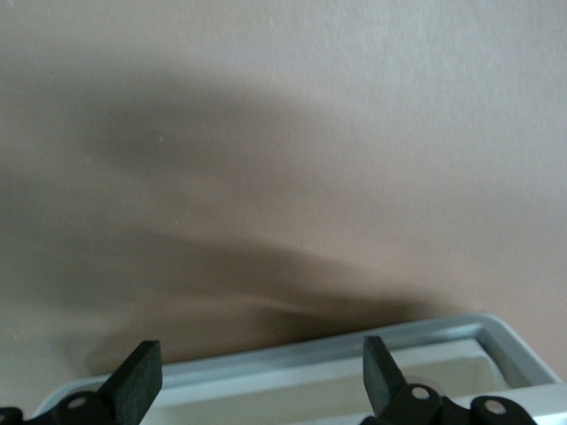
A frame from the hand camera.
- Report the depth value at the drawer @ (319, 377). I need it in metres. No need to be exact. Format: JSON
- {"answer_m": 0.19}
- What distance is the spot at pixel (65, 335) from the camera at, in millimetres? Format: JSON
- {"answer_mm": 214}
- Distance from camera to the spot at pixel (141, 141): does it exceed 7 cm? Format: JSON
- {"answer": true}
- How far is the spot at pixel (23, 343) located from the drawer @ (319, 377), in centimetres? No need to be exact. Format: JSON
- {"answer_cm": 19}
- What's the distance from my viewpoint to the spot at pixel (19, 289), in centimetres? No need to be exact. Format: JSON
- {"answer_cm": 20}
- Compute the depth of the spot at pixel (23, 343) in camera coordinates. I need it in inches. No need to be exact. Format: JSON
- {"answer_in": 9}
